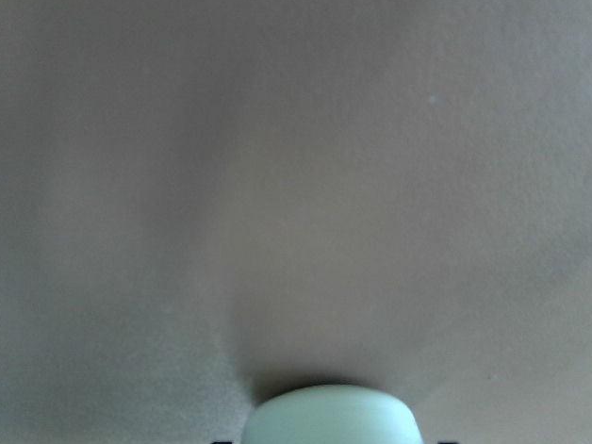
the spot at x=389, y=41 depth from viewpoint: 0.07 m.
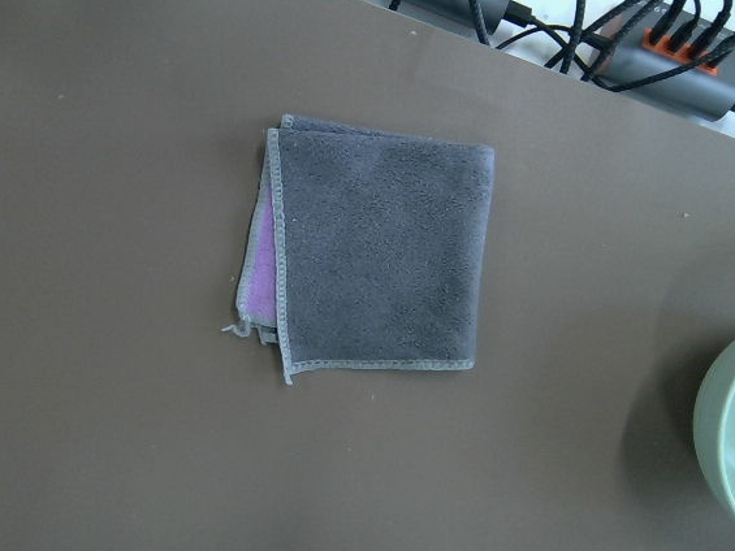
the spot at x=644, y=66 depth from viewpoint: 0.41 m.
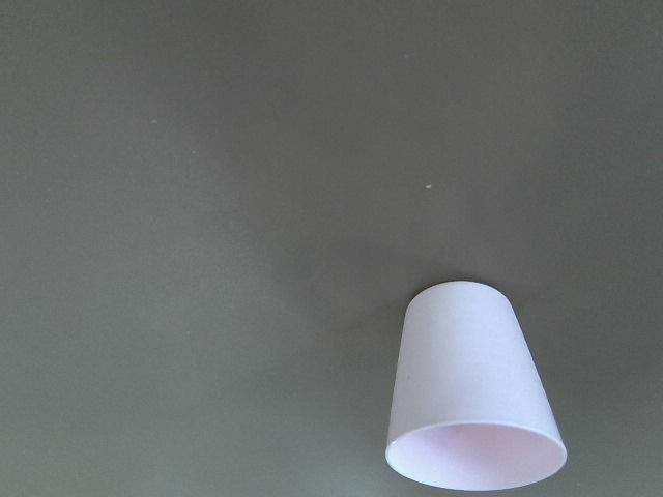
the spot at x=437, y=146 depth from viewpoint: 0.20 m.
